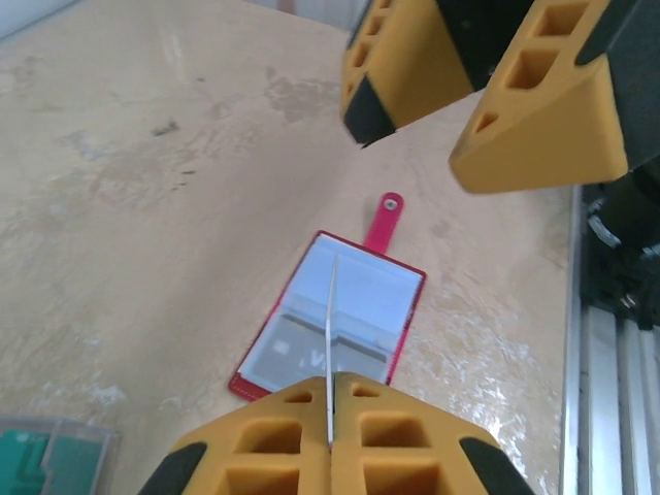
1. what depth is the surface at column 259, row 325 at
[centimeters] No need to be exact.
Estimated at 31 centimeters.
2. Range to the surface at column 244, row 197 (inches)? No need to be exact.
Roughly 15 inches.
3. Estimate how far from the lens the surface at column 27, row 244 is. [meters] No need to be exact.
It's 0.34 meters away.
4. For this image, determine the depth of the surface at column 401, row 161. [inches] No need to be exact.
Somewhere near 17 inches.
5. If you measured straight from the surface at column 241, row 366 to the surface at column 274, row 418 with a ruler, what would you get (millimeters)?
That's roughly 227 millimeters.
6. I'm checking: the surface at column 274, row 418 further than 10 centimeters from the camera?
No
